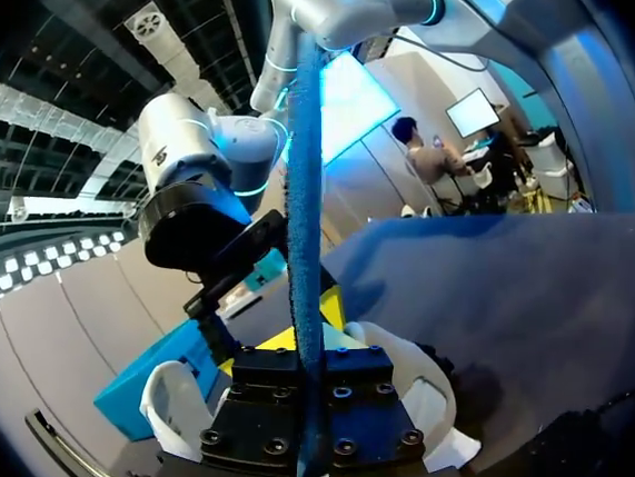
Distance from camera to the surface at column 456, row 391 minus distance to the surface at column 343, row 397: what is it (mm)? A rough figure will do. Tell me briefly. The surface at column 456, row 391 is 73 mm farther back.
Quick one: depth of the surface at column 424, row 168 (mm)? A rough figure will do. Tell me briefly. 1569 mm or so.
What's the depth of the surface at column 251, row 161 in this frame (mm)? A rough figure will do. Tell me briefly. Close to 311 mm.
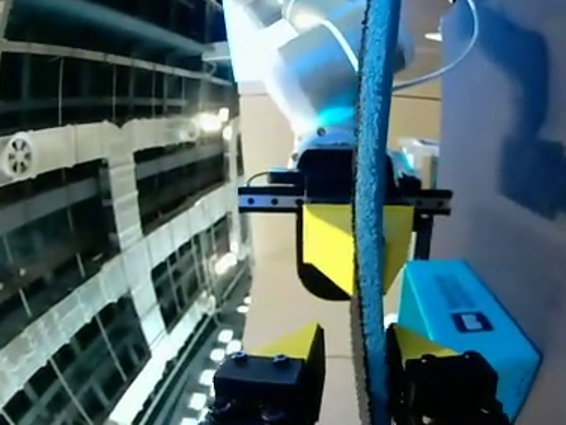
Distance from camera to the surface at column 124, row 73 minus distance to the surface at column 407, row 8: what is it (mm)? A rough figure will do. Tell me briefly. The surface at column 124, row 73 is 2874 mm farther back.
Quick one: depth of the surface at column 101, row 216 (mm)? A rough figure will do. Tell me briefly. 4388 mm or so.
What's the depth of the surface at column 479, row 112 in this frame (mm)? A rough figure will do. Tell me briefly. Close to 529 mm.
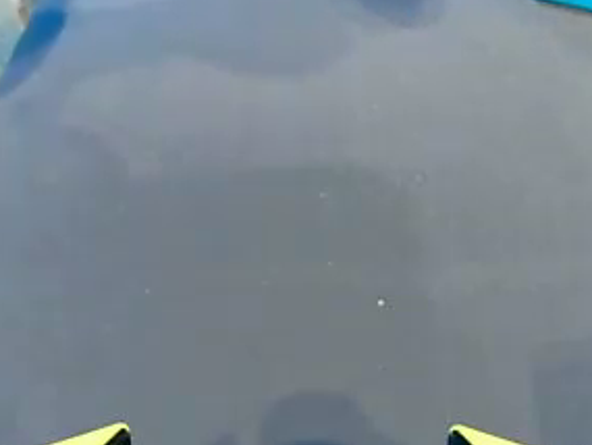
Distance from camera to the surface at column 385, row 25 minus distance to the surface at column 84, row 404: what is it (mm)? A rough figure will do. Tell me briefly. The surface at column 385, row 25 is 145 mm farther back.
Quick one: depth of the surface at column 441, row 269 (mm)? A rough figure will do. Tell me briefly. 288 mm or so.
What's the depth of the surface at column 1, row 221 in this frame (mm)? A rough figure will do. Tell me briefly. Close to 328 mm.
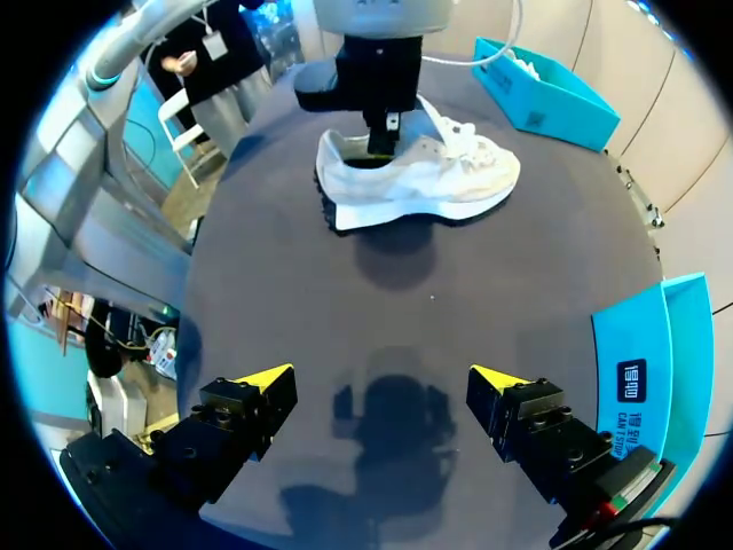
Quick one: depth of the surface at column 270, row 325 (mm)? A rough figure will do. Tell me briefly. 283 mm or so.
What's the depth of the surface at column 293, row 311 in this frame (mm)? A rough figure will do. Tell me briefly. Close to 288 mm.
